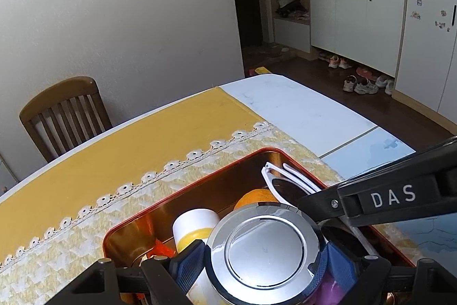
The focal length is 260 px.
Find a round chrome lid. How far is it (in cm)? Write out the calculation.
Location: (267, 263)
Opposite edges: (210, 257), (325, 257)
Size in pixels = 325 - 210 = 115 px
Actual size ≈ 6.4 cm
Distance = focal length × actual size / size in pixels = 260 × 6.4 / 115 = 14.5 cm
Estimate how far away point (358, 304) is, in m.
0.066
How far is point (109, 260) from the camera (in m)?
0.088
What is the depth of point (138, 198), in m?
0.293
